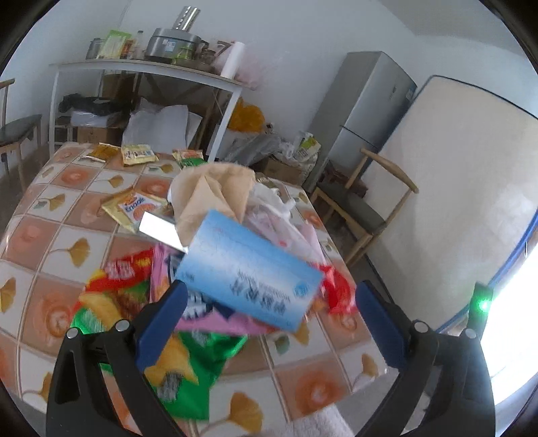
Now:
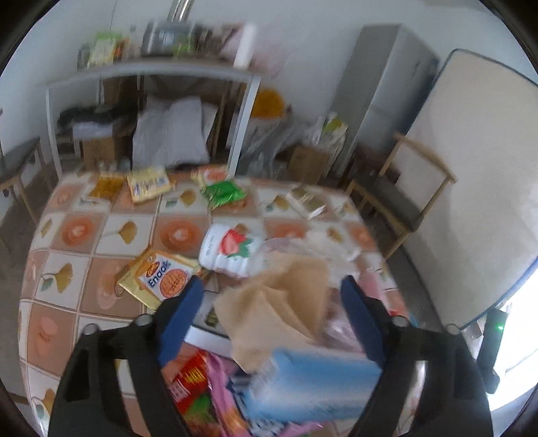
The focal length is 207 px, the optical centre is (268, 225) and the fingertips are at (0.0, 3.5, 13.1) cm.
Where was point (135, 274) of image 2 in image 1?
[117, 202]
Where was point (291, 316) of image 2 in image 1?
[222, 198]
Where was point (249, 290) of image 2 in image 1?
[196, 176]
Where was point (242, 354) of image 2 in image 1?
[183, 227]
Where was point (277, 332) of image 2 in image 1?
[210, 201]
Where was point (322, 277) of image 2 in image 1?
[248, 183]
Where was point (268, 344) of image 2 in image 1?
[203, 211]
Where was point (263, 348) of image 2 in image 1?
[199, 217]
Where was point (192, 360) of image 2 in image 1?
[145, 252]
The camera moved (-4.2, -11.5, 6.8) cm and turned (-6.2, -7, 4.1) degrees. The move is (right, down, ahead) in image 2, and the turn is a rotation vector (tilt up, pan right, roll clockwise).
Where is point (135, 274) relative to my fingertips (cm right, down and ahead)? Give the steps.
Same point in image 1: (117, 202)
Lens distortion: too large to triangulate
Estimated depth ≈ 22.3 cm
Right of the camera ≈ -17.3 cm
Down from the camera ≈ 6.3 cm
From the fingertips = (right, down, depth) - fingertips = (-17.3, 6.3, 22.3) - (0.0, 3.5, 13.1) = (-17.3, 2.8, 9.2) cm
Between the fingers? no
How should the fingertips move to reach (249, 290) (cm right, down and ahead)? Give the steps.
Same point in image 1: (196, 176)
Lens distortion: small
Without the rotation = (196, 176) rotated by (6.2, 7, -4.1) degrees = (218, 158)
Disparity in y = 158 - 290 = -132 px
Pixels from centre = 158 - 225 = -67 px
Depth = (focal length * move down - pixels from centre * move ahead) / disparity = (207 * (-11.5) - (-67) * 6.8) / (-132) = (-2380.5 - (-455.6)) / (-132) = -1924.9 / (-132) = 14.6 cm
Right of the camera ≈ -1.4 cm
Down from the camera ≈ 4.7 cm
From the fingertips = (right, down, depth) - fingertips = (-1.4, 4.7, 14.6) - (0.0, 3.5, 13.1) = (-1.4, 1.2, 1.5) cm
Between the fingers? maybe
